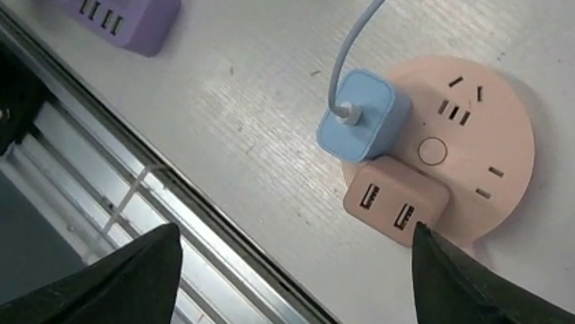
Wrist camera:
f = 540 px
For the blue plug seen at column 364, row 118 to have a smaller x coordinate than the round pink socket seen at column 482, row 139, which way must the x-axis increase across the image: left or right?
Answer:
right
If this photo were mirrored horizontally, which would appear on the left, the blue plug seen at column 364, row 118 or the round pink socket seen at column 482, row 139?
Answer:
the round pink socket
